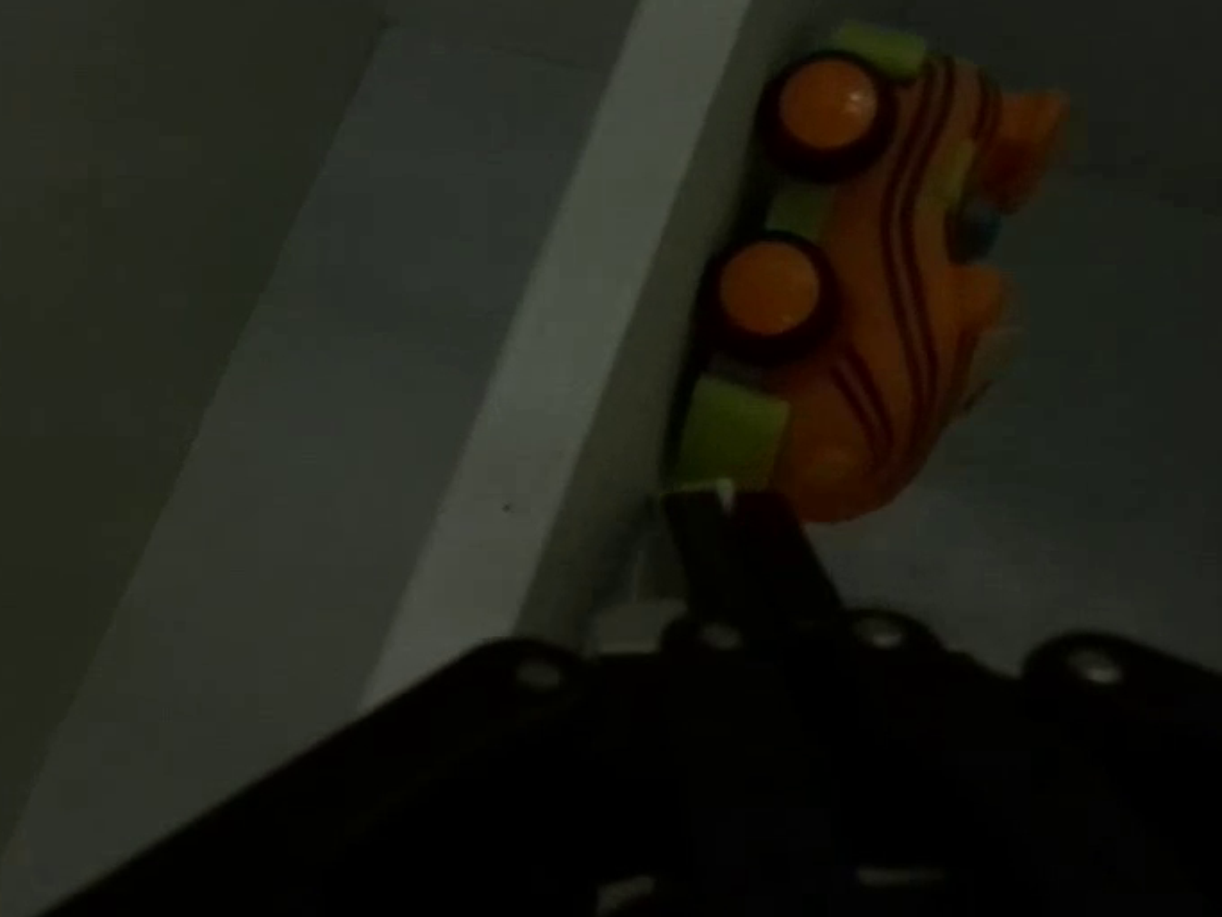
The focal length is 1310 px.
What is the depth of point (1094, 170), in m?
0.635
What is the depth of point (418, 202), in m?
0.690
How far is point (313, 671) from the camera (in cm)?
61.7
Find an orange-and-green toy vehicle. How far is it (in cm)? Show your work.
Pixel: (856, 336)
Endpoints: (734, 245), (1003, 317)
Span in pixels = sqrt((1003 - 734)^2 + (317 - 245)^2) = 278 px
True span ≈ 6.2 cm
Depth = focal length * true span / span in pixels = 1310 * 6.2 / 278 = 29.2 cm
